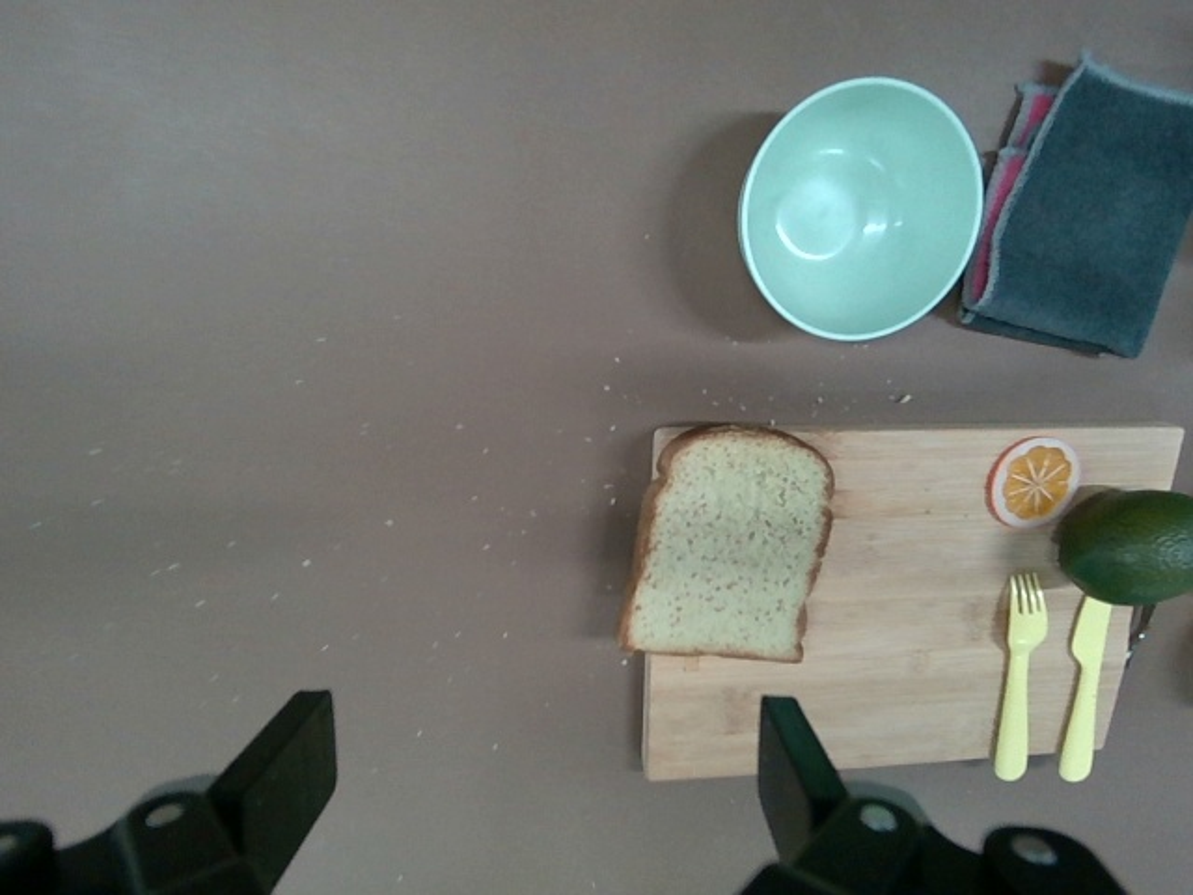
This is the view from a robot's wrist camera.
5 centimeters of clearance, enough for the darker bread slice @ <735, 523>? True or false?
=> False.
